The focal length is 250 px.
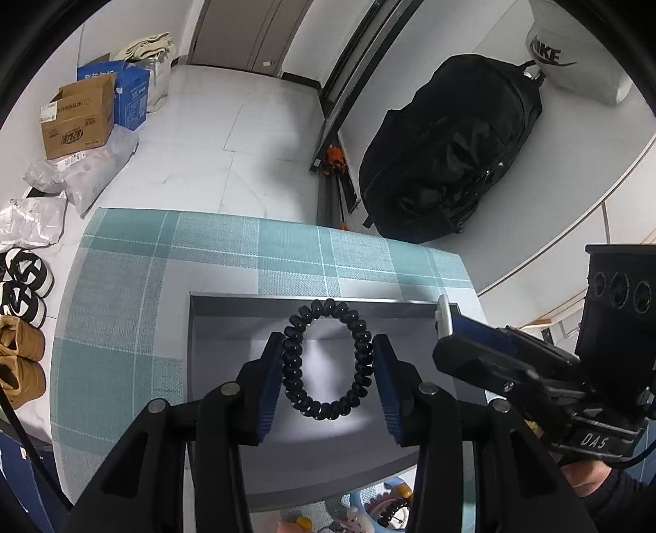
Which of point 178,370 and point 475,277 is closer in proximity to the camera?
point 178,370

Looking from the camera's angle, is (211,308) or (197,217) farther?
(197,217)

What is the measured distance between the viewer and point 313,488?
0.09 metres

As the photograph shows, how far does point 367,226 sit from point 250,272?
2.036 ft

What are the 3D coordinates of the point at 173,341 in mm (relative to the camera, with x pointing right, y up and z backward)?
(-100, -40, -138)

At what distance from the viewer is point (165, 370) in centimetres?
12.7

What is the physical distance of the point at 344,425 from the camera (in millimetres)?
153

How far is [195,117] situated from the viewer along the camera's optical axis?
93.7 centimetres

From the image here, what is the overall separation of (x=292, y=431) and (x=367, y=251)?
185 mm

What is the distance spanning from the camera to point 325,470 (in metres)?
0.13

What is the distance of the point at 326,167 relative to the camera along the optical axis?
992 mm

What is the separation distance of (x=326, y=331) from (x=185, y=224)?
0.14 m

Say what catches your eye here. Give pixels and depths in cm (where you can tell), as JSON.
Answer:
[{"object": "open box", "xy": [230, 328], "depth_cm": 13.9}, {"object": "black coil hair tie", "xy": [326, 360]}, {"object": "desk", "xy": [122, 287], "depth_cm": 13.5}]

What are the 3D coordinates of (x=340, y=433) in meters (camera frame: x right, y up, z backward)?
(0.009, -0.105, -0.149)

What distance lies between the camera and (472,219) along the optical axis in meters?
0.45

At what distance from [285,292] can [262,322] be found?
0.06 metres

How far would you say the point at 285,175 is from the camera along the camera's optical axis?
3.110 ft

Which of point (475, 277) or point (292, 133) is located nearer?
point (475, 277)
